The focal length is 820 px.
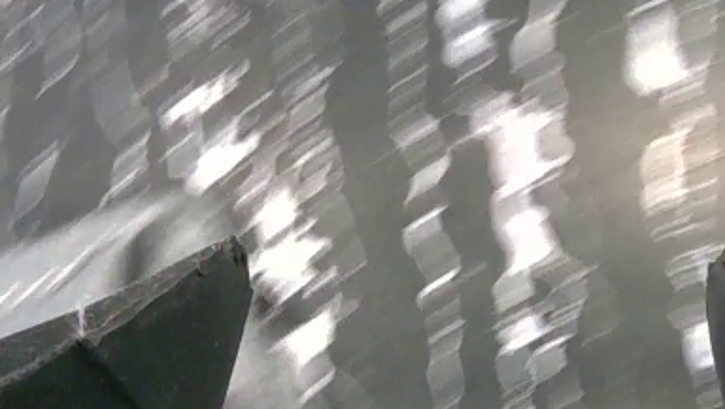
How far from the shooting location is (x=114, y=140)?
14.79 inches

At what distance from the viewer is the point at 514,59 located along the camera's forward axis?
294 millimetres

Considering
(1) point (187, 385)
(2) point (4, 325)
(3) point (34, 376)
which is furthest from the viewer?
(2) point (4, 325)

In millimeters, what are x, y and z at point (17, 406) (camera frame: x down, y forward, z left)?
(20, 89, 33)

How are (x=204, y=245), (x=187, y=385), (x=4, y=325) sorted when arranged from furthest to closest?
(x=4, y=325) → (x=204, y=245) → (x=187, y=385)

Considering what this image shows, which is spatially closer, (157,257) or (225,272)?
(225,272)

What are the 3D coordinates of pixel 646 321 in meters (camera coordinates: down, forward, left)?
(0.041, 0.271, -0.097)

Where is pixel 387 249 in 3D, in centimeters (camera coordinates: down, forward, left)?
(1.7, 31.6, -1.1)

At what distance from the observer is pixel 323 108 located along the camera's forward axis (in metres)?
0.330

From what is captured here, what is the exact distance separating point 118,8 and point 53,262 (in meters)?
0.114

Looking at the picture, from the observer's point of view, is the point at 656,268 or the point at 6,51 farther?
the point at 6,51

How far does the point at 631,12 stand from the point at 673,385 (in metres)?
0.131

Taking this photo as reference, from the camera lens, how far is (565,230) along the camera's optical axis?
28.4cm

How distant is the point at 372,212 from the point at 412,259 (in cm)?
2.4

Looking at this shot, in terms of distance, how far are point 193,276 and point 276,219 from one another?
204 mm

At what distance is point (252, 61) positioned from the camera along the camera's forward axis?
34.5 centimetres

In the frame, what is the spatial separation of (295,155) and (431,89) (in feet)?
0.205

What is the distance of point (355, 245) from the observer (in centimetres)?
32.2

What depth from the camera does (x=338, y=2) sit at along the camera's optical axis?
32.8 centimetres

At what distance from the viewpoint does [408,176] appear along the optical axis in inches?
12.30

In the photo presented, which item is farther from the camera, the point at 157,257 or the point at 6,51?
the point at 6,51

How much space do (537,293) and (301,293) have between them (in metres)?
0.095

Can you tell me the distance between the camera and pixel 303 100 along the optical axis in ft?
1.096
